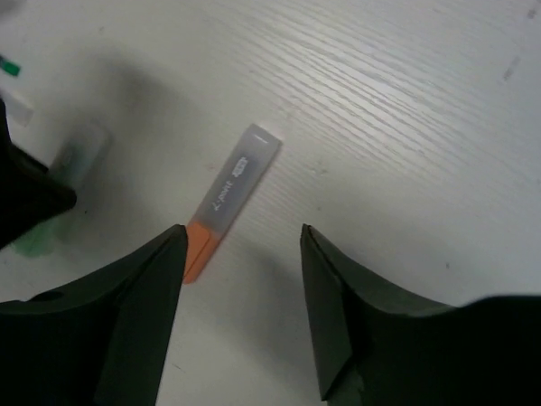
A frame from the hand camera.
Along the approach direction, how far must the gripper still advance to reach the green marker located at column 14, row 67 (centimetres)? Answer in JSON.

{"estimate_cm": 16.5}

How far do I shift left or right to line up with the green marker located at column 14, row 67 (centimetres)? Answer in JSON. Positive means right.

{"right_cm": -18.4}

